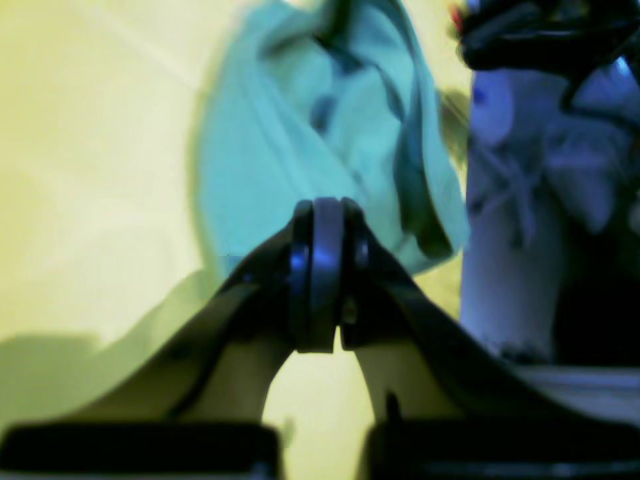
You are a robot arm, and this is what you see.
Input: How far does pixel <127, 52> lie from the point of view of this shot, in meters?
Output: Roughly 0.224 meters.
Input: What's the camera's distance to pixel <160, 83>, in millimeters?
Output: Roughly 231 millimeters.
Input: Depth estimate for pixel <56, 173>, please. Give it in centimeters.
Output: Roughly 18.2 centimeters.
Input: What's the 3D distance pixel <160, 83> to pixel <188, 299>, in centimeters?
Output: Roughly 13.9 centimeters.
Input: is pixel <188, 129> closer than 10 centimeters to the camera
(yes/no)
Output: No.
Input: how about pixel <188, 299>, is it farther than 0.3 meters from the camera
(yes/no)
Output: No.
